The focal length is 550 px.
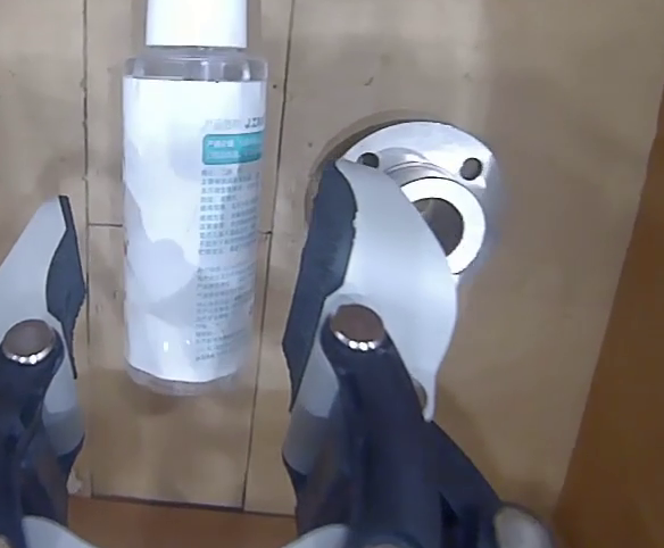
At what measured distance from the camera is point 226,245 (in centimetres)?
14.1

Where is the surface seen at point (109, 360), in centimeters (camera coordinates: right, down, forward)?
(-7.8, 3.2, 18.5)

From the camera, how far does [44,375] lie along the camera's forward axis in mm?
74

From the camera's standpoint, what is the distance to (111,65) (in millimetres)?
150

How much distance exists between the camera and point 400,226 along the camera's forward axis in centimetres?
10.0

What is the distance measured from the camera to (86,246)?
0.168m

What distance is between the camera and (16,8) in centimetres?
13.9

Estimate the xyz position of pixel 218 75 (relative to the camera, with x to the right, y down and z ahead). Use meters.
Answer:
(-0.027, -0.047, 0.125)

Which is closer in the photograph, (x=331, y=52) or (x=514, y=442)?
(x=331, y=52)

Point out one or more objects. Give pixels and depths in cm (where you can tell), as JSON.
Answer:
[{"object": "round metal flange", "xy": [446, 187], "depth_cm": 15.5}, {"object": "clear spray bottle", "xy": [190, 200]}]

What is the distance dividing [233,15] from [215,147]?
0.034 m

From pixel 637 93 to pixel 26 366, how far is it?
0.600 ft

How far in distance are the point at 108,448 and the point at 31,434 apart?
0.143 metres

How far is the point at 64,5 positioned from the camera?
5.55 inches

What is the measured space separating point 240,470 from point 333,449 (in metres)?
0.144

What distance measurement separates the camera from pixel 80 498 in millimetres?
202

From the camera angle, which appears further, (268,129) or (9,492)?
(268,129)

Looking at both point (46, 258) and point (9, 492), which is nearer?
point (9, 492)
